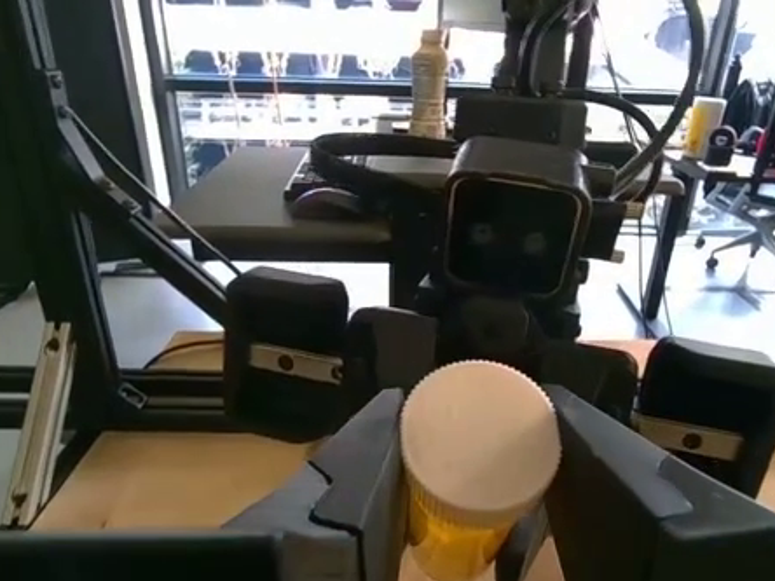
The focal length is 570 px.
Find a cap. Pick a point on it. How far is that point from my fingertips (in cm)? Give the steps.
Where the fingertips would meet: at (475, 410), depth ≈ 10.9 cm
Cap: at (477, 428), depth ≈ 8.7 cm
Forward = object depth − fingertip depth = 8.7 − 10.9 = -2.2 cm
Right of the fingertips ≈ -0.2 cm
Down from the fingertips ≈ -0.1 cm
Total distance = √(forward² + right² + down²) = √((-2.2)² + (-0.2)² + (-0.1)²) = 2.2 cm
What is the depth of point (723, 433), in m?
0.193
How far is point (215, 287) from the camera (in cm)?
44.7
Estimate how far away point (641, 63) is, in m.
3.194
